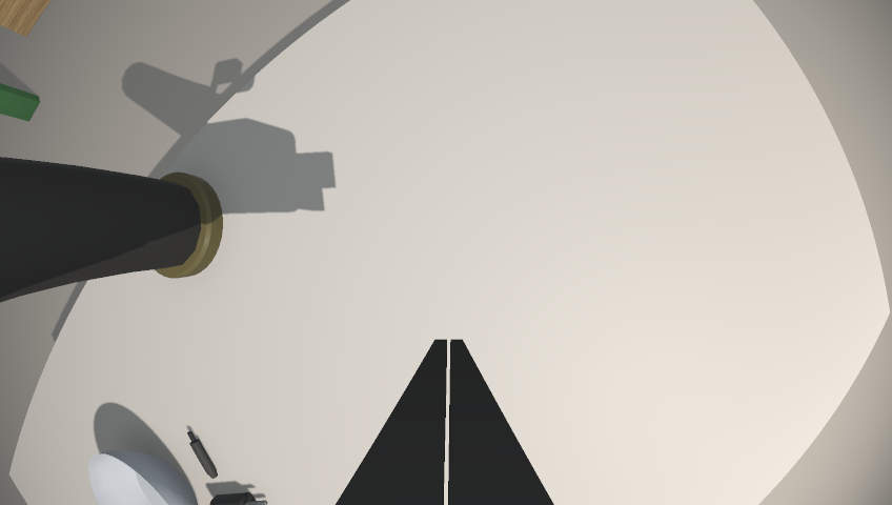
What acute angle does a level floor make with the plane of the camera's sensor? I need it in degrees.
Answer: 2°.
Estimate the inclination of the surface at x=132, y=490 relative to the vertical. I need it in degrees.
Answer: 35°.
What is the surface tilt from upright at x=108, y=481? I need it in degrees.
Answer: 24°.
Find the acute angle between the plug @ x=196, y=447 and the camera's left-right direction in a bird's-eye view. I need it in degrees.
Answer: 68°.
